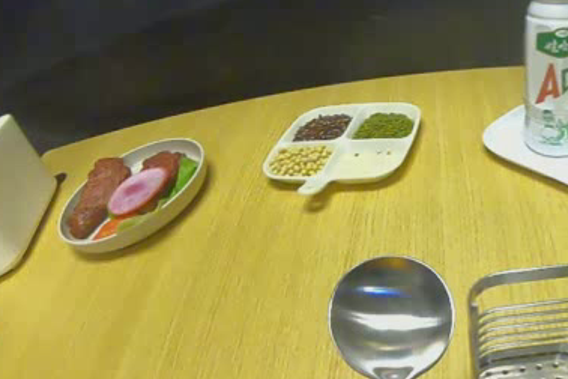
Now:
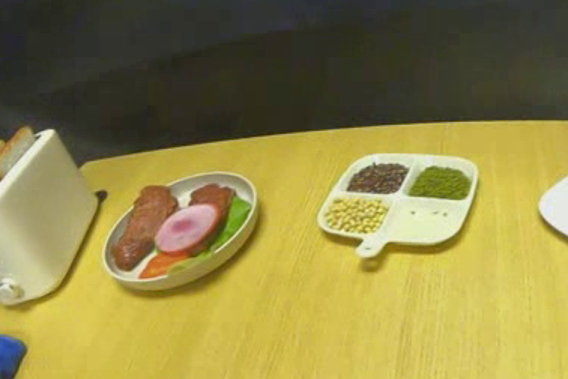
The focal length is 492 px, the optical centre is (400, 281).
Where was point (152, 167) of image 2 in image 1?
[108, 145]
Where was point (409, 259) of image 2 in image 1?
[353, 196]
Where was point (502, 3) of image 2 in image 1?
out of view
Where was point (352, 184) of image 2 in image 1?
[297, 135]
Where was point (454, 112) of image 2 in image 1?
[398, 67]
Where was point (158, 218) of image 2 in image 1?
[111, 186]
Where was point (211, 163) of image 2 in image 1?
[162, 134]
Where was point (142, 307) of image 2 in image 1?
[95, 270]
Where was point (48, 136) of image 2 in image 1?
[5, 120]
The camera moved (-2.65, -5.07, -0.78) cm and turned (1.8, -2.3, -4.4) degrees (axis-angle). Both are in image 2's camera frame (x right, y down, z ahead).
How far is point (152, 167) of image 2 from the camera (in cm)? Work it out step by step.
In image 1: (108, 145)
Lens distortion: too large to triangulate
Estimated depth ≈ 72.6 cm
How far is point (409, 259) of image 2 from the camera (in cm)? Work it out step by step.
In image 1: (353, 196)
Lens distortion: too large to triangulate
Estimated depth ≈ 45.3 cm
